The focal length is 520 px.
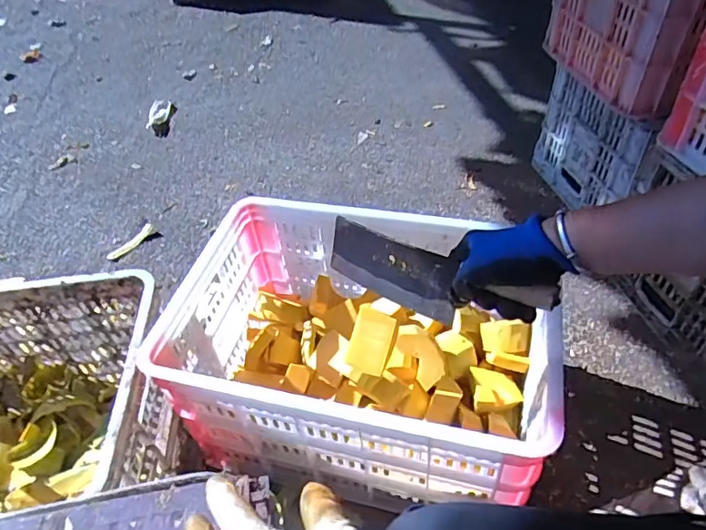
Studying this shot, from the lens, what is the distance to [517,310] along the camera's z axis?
1.722 feet

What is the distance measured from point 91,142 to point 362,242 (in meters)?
1.320

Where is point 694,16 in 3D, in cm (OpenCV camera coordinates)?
(50.8, -36.9, 77.2)

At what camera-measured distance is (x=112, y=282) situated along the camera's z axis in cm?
78.9

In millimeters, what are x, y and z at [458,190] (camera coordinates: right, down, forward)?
(259, -183, 1269)

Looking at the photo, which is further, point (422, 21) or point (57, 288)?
point (422, 21)

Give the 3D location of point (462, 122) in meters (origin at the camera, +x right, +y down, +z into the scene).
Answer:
(0.303, -0.396, 1.436)

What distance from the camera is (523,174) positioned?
127.6 cm

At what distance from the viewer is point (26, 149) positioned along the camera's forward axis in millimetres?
1609

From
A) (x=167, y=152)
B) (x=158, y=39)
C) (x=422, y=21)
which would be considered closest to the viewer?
(x=167, y=152)

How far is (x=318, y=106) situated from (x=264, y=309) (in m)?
0.856

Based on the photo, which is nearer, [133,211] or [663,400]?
[663,400]

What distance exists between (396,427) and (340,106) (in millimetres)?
1185

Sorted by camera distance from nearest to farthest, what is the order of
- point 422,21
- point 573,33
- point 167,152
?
1. point 573,33
2. point 167,152
3. point 422,21

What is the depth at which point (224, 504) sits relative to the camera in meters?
0.347

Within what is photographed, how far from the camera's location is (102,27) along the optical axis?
2183 millimetres

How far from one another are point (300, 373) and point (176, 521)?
0.400 meters

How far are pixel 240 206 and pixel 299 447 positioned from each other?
0.397 metres

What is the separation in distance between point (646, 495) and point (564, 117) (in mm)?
749

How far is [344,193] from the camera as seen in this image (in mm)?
1305

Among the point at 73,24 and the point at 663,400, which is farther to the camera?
the point at 73,24

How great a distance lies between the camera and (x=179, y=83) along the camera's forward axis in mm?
1786

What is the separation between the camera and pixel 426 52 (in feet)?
5.295
